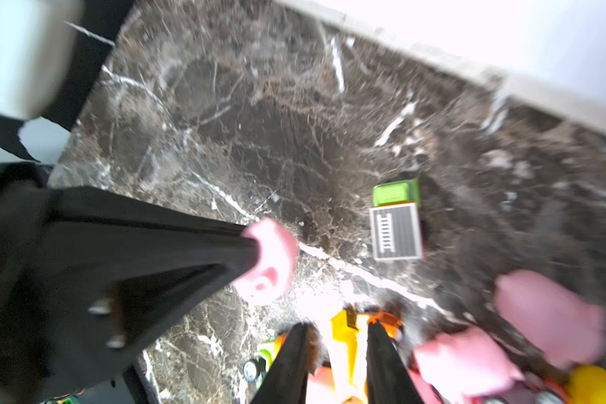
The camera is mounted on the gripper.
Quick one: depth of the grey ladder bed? The depth is 14.2 cm.
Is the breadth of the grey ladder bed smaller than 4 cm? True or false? True.
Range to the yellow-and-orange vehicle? Roughly 15.7 cm.
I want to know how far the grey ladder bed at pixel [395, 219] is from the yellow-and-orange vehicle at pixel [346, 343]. ~8.0 cm
